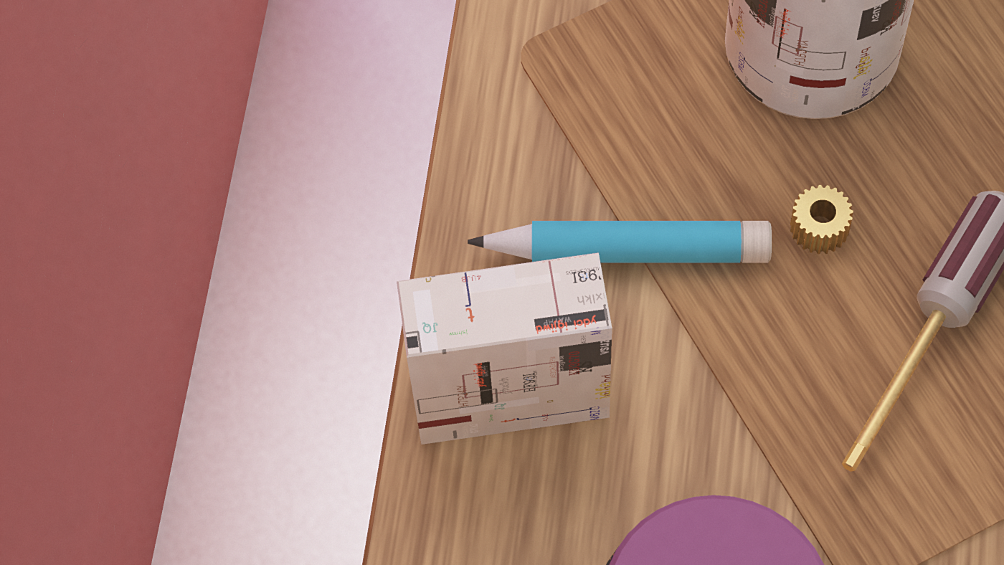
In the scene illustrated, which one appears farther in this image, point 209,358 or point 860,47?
point 209,358

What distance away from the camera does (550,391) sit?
0.88 m

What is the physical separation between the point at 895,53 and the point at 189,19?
2.174 feet

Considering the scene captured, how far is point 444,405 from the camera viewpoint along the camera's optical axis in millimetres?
875

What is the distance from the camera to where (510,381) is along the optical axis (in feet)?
2.83

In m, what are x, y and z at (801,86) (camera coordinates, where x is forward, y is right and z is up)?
(0.936, 0.122, 0.080)

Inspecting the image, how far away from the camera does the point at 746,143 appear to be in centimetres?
95.9

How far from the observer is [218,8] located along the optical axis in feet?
5.15

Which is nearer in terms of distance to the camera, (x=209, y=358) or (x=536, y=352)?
(x=536, y=352)

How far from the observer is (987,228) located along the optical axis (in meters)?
0.91

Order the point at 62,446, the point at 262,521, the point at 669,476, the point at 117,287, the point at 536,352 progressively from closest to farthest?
the point at 536,352, the point at 669,476, the point at 62,446, the point at 117,287, the point at 262,521

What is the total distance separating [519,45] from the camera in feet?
3.23

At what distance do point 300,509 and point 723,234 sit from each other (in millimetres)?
699

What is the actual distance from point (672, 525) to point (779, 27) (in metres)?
0.23

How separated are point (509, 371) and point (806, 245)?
0.500ft

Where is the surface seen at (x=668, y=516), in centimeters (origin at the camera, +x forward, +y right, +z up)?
(78.1, 5.6, -7.9)

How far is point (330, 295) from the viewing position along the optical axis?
1630 millimetres
